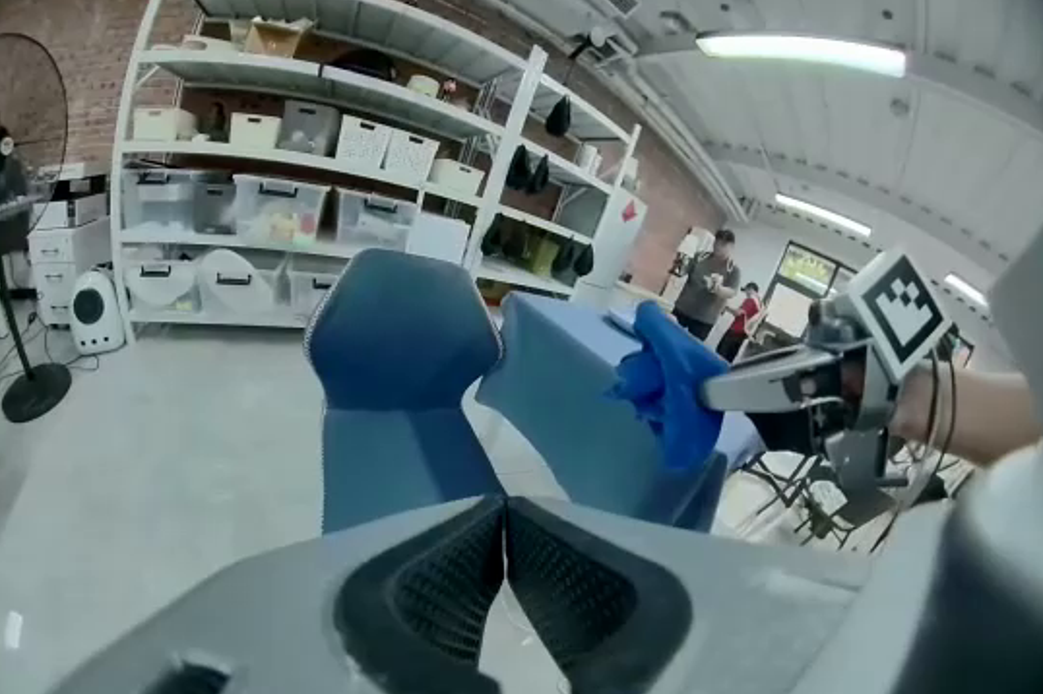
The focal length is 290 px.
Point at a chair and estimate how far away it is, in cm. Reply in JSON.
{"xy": [390, 386], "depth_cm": 72.7}
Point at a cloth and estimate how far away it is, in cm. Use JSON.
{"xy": [673, 382], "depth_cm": 22.0}
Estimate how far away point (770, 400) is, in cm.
16.7
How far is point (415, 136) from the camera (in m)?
1.312
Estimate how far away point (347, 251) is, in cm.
146.8
